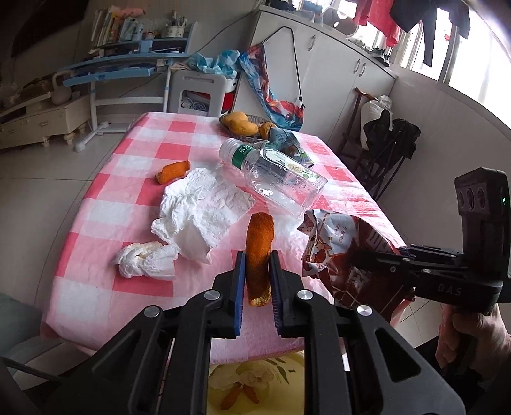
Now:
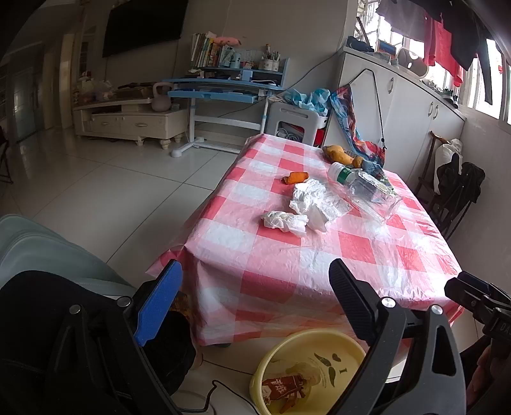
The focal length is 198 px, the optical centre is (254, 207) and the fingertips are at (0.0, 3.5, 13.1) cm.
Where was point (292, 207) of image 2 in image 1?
[156, 233]
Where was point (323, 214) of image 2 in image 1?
[201, 234]
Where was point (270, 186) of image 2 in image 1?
[137, 194]
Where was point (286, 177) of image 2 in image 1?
[159, 173]
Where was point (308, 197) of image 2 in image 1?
[182, 207]
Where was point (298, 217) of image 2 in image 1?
[163, 252]
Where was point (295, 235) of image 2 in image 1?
[162, 280]
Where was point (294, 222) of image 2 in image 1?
[155, 265]
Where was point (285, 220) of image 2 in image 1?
[141, 263]
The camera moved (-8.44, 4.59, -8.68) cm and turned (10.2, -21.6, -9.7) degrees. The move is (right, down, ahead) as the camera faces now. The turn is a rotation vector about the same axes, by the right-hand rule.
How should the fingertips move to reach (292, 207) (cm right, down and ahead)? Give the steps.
In image 1: (156, 233)
Lens distortion: too large to triangulate
Depth by eye ≈ 27.4 cm
Right of the camera = (x - centre x) * depth / focal length = (292 - 254) * 27.4 / 198 = 5.3 cm
Down from the camera = (y - centre y) * depth / focal length = (207 - 207) * 27.4 / 198 = 0.0 cm
Offset = (right, down, depth) - fingertips = (5.3, 0.0, 27.4) - (0.0, 3.5, 13.1) = (5.3, -3.5, 14.3) cm
Between the fingers? no
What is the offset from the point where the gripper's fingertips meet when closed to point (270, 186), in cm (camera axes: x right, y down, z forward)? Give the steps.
In image 1: (137, 194)
Lens distortion: too large to triangulate
Depth by eye ≈ 34.2 cm
Right of the camera ≈ 3.0 cm
Down from the camera ≈ -3.7 cm
Offset = (right, down, depth) - fingertips = (3.0, -3.7, 34.2) - (0.0, 3.5, 13.1) = (3.0, -7.2, 21.1) cm
Between the fingers? no
